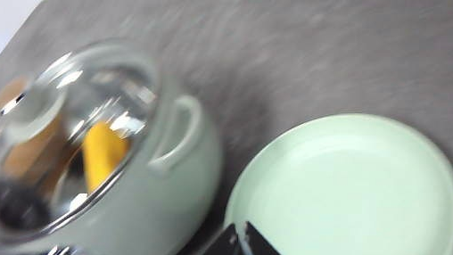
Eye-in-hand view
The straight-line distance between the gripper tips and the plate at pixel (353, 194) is 0.254 m.
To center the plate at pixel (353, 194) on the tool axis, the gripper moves 0.103 m right and 0.093 m down.
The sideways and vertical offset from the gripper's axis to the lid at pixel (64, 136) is 0.208 m left and 0.080 m down.
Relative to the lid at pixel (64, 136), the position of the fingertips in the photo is lower.
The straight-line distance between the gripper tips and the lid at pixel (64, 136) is 0.407 m.
